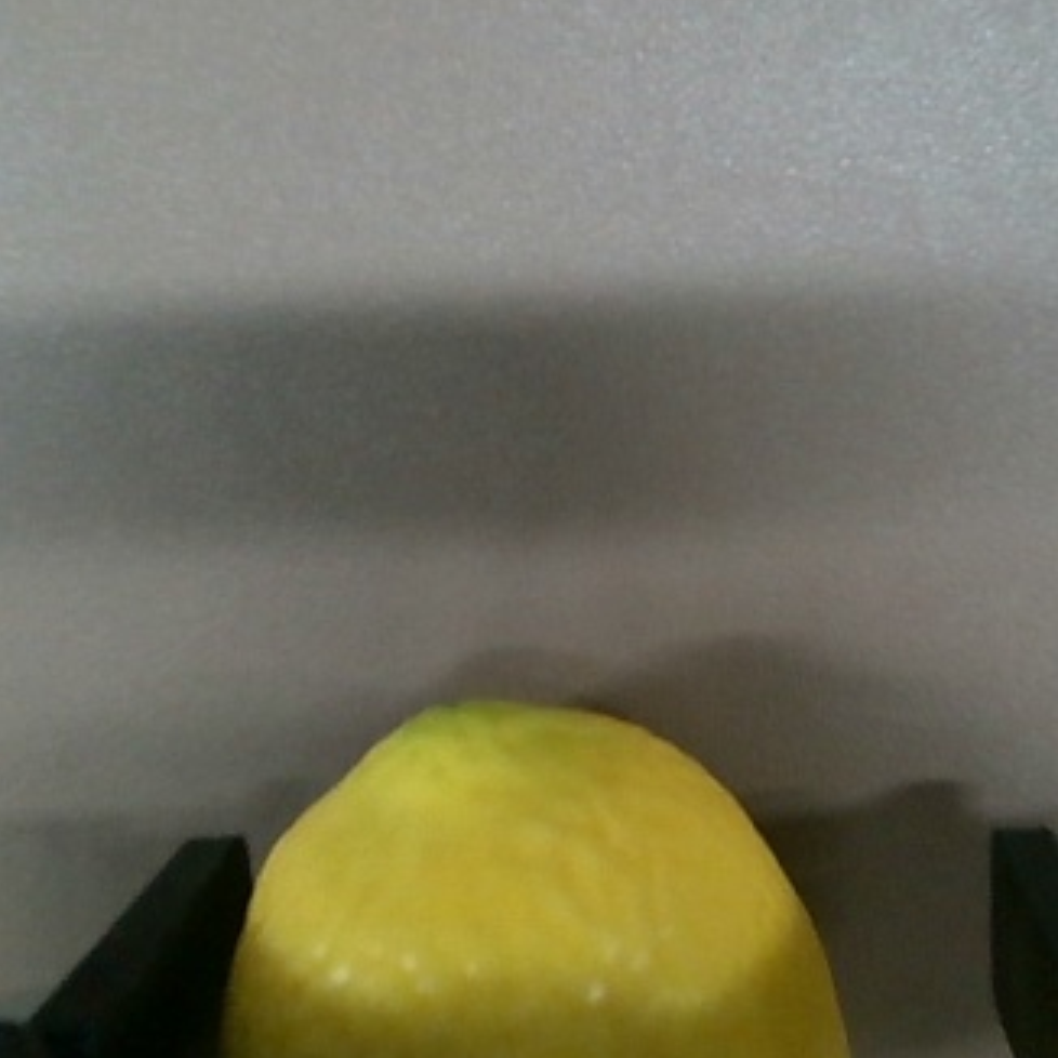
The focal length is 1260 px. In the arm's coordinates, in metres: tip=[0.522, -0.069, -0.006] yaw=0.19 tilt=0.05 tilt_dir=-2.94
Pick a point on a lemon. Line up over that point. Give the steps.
Lemon: at (524, 955)
Where the gripper would land: (626, 851)
Error right in the picture ≈ -0.003 m
Error up in the picture ≈ 0.014 m (as if seen from straight overhead; perspective puts the point's pixel below the landing spot)
Picture right, in the arm's axes = (cos(yaw), sin(yaw)) = (cos(0.19), sin(0.19)) = (0.982, 0.189)
Picture up, in the arm's axes = (-sin(yaw), cos(yaw)) = (-0.189, 0.982)
Move = error right · picture right + error up · picture up = -0.003 · (0.982, 0.189) + 0.014 · (-0.189, 0.982) = (-0.006, 0.013) m
Target = tip + move = (0.522, -0.069) + (-0.006, 0.013) = (0.516, -0.056) m
Distance to move = √((-0.006)² + 0.013²) = 0.014 m
Lined up before moving (within 0.02 m)? 0.014 < 0.02, so yes
